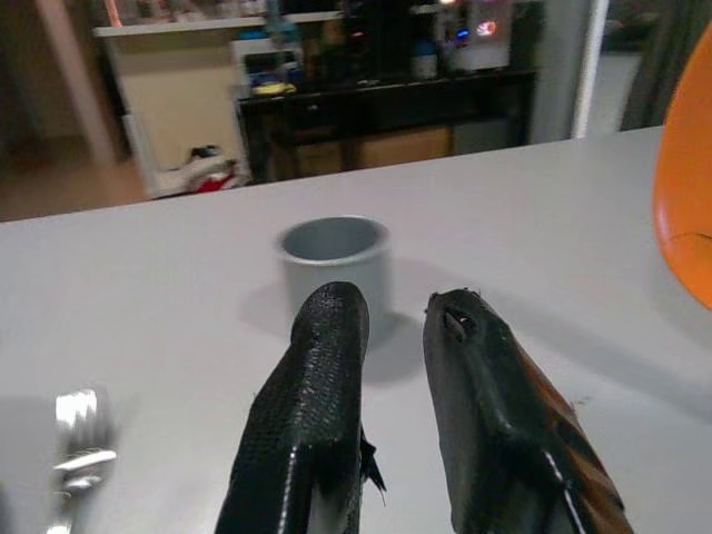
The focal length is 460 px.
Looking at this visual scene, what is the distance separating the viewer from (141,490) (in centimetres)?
24.9

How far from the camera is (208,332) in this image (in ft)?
1.238

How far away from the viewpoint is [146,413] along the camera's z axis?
298 mm

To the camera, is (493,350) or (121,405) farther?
(121,405)

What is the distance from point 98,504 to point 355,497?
247mm

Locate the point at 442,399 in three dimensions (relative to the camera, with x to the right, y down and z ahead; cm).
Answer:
(1.5, 2.4, 8.1)

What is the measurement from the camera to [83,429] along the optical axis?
0.288m

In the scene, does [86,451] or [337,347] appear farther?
[86,451]

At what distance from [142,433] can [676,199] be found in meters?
0.338

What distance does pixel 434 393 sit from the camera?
8.9 cm

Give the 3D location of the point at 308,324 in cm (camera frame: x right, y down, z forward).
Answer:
(-0.9, 1.0, 7.7)

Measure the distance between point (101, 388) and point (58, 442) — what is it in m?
0.047

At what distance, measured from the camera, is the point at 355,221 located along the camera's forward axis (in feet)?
1.151

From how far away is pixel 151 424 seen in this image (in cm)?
29.0

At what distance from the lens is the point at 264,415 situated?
62mm

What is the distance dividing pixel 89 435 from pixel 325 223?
21.4 cm

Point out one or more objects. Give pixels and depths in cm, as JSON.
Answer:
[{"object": "silver metal fork", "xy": [77, 439], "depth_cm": 28.0}]
